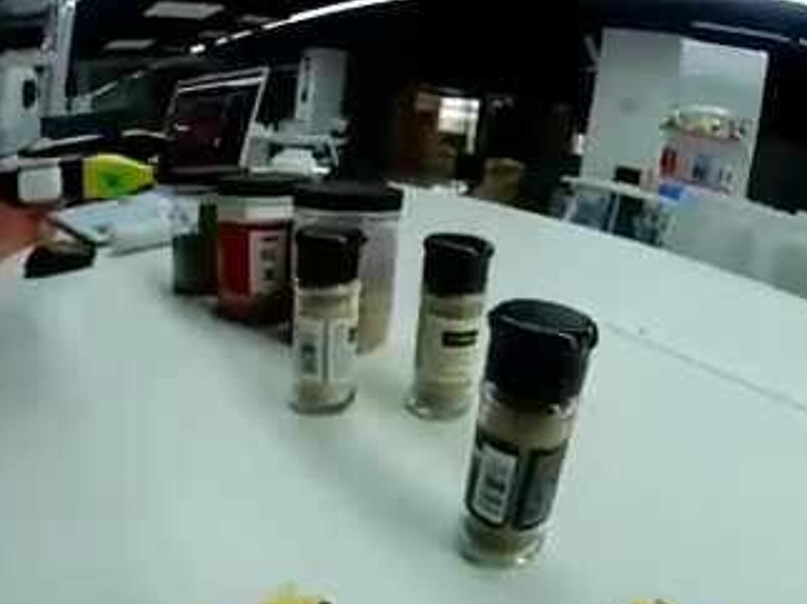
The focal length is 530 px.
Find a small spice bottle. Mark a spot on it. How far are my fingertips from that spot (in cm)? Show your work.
Where the fingertips would meet: pixel (514, 577), depth: about 12.8 cm
Small spice bottle: pixel (540, 352), depth: about 17.8 cm
Ahead = object depth - fingertip depth = 17.8 - 12.8 = 5.0 cm
Right of the fingertips: about 1.2 cm
Down from the fingertips: about -5.8 cm
Straight-line distance = sqrt(ahead^2 + right^2 + down^2) = sqrt(5.0^2 + 1.2^2 + (-5.8)^2) = 7.8 cm
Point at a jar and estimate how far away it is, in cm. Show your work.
Position in the image: (327, 251)
Opposite edges: (295, 320), (358, 321)
Apparent size = sqrt((358 - 295)^2 + (321 - 320)^2) = 63 px
Physical size: about 3.5 cm
Depth = focal length * physical size / apparent size = 530 * 3.5 / 63 = 29.4 cm
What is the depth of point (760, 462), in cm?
32.3
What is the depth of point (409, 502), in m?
0.252
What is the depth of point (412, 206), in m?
1.101
